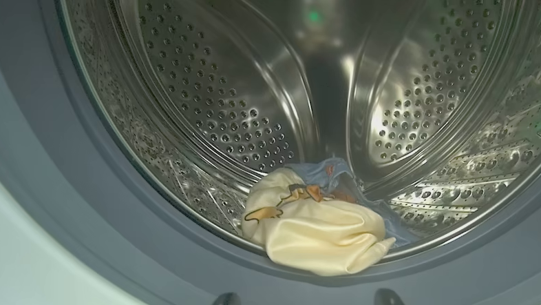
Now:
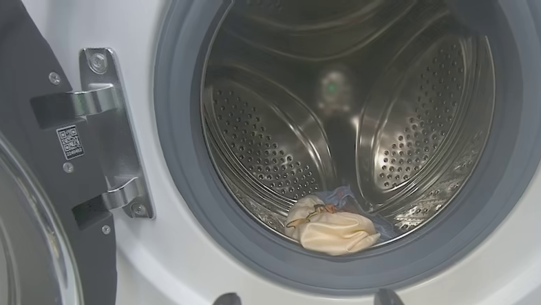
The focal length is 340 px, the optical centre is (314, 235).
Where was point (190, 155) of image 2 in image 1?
out of view
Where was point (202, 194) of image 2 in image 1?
[37, 165]
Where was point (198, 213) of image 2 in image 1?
[36, 208]
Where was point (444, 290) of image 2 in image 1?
out of view
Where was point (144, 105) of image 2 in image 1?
out of view
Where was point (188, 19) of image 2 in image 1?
out of view
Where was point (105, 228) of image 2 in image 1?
out of view
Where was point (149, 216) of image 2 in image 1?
out of view
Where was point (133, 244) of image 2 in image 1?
out of view
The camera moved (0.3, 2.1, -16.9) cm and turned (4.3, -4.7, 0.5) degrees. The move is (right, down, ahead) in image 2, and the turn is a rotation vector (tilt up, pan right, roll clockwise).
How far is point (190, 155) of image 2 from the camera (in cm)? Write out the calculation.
Same point in image 1: out of view, so can't triangulate
Depth by eye: about 29.5 cm
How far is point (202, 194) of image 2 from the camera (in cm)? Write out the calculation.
Same point in image 1: (37, 165)
Lens distortion: too large to triangulate
Depth by eye: about 31.3 cm
